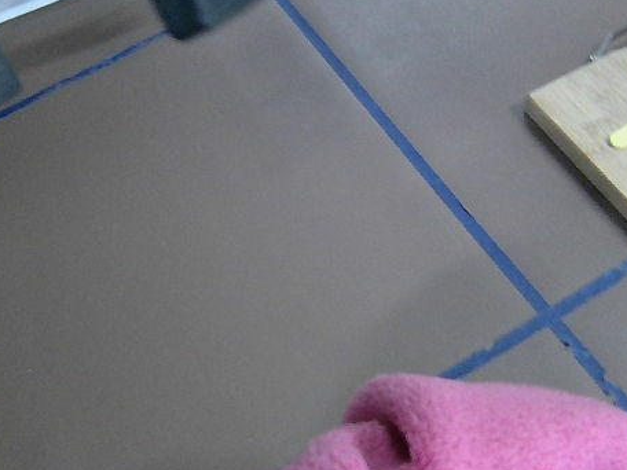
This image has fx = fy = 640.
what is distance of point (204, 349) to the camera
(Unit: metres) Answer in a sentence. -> Along the camera's viewing axis, point (204, 349) is 0.421 m out.
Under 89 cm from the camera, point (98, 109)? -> yes
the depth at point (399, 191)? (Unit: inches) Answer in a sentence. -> Point (399, 191) appears at a camera distance of 17.9 in.
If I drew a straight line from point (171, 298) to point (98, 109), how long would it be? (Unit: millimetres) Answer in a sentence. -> The direct distance between point (171, 298) and point (98, 109) works out to 189 mm.
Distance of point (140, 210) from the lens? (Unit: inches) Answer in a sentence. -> Seen from the camera, point (140, 210) lies at a depth of 18.7 in.
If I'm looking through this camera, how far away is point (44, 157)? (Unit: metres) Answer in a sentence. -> Point (44, 157) sits 0.510 m from the camera.
